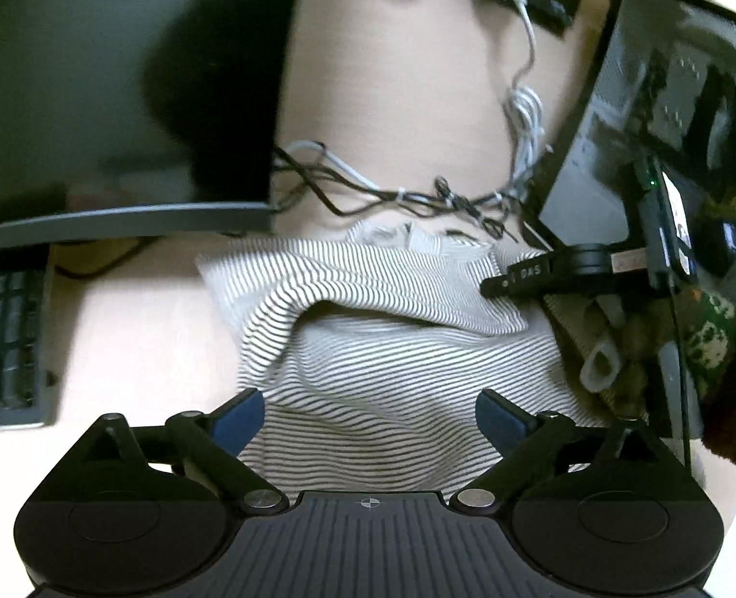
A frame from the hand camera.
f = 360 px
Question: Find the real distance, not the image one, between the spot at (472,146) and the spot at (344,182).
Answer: 18.7 centimetres

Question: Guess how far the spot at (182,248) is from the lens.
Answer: 30.1 centimetres

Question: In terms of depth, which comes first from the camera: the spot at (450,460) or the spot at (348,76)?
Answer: the spot at (450,460)

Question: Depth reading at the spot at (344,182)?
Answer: 39.2 centimetres

